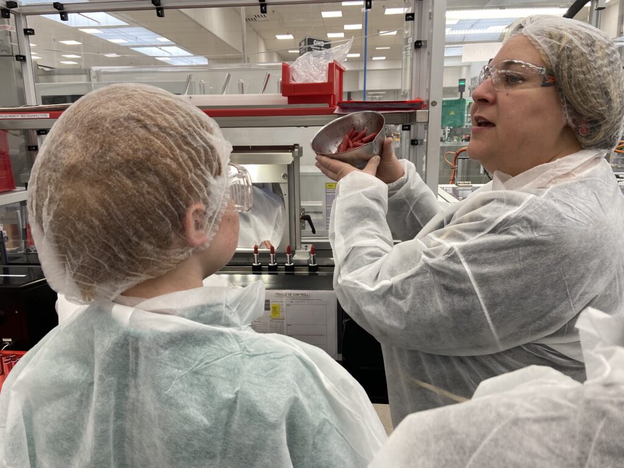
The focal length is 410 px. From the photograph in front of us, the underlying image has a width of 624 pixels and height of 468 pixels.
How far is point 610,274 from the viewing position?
2.59 feet

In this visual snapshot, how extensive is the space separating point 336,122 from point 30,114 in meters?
1.00

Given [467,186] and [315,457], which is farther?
[467,186]

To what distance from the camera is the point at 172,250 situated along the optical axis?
0.58 meters

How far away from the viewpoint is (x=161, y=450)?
1.77 ft

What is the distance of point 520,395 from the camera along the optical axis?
0.30 meters

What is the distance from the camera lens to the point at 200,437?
532mm

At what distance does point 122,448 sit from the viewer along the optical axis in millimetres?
576

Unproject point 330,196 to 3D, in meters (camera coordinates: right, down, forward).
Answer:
(0.09, -0.19, 2.05)

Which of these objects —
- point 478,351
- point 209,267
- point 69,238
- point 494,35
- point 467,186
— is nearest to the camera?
point 69,238

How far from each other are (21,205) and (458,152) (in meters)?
2.31

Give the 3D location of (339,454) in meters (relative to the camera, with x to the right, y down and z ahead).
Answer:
(0.04, 0.32, 0.60)

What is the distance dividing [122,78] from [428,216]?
1871 millimetres

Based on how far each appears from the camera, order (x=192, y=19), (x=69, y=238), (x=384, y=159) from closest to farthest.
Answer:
1. (x=69, y=238)
2. (x=384, y=159)
3. (x=192, y=19)

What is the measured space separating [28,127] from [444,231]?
1.36 metres

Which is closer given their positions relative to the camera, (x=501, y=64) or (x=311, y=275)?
(x=501, y=64)

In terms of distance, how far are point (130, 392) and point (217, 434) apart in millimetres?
132

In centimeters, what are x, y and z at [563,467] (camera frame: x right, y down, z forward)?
(16, 15, 27)

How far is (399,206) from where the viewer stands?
52.1 inches

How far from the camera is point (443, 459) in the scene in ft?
1.00

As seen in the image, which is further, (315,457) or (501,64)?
(501,64)

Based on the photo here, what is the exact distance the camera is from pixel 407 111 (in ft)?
4.29

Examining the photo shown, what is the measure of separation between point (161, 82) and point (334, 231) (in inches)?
68.7
